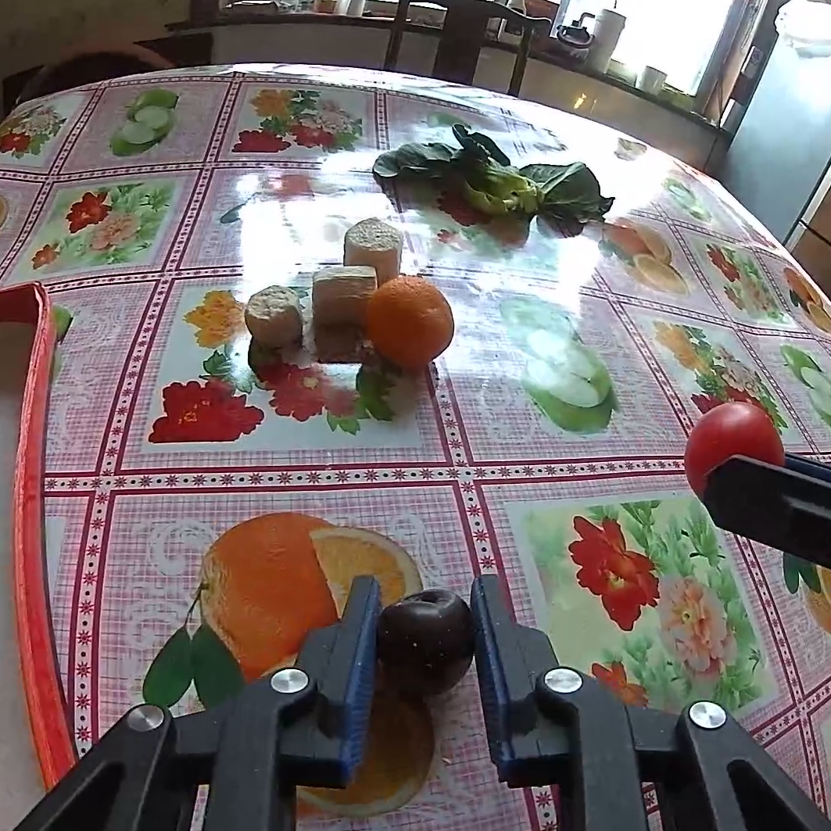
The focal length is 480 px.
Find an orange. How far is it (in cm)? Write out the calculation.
Pixel: (409, 320)
Endpoints: (376, 289), (441, 354)
Size in pixels = √((441 − 376)² + (354 − 289)²) = 92 px
Real size ≈ 3.5 cm
Depth = focal length × real size ÷ size in pixels = 480 × 3.5 ÷ 92 = 18.3 cm
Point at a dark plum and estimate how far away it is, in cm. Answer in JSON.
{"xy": [426, 638], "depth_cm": 10.6}
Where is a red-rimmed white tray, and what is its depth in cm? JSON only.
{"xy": [34, 453], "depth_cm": 11.2}
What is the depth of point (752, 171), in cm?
111.1
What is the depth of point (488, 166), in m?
0.278
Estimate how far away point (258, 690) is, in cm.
7.5
